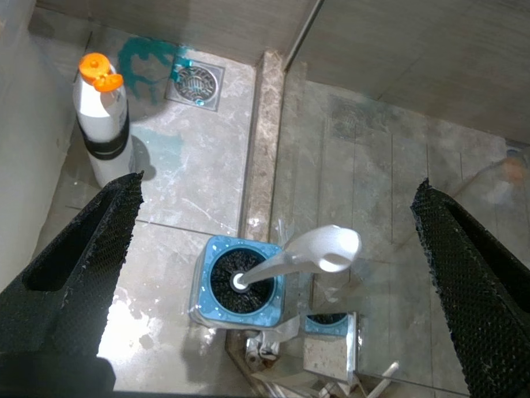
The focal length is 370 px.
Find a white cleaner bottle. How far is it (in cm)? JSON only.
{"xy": [100, 99], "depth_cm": 39.9}
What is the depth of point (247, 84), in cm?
74.8
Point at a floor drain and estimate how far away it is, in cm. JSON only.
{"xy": [192, 90], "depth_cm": 71.1}
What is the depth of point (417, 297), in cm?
67.2
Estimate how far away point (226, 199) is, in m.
0.66
